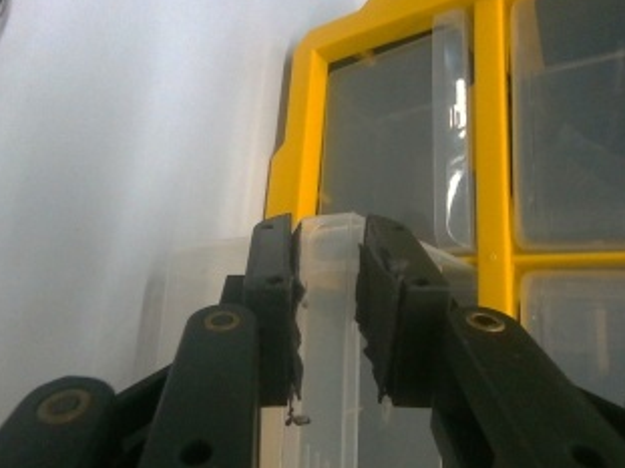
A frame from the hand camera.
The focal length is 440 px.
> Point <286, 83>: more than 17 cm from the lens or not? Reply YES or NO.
YES
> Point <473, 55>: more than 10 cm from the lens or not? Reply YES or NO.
YES
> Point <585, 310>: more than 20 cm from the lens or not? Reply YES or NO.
NO
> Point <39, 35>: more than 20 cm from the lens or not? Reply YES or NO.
NO
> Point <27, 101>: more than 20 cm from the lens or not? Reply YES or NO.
NO
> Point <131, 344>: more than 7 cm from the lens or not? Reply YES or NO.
YES
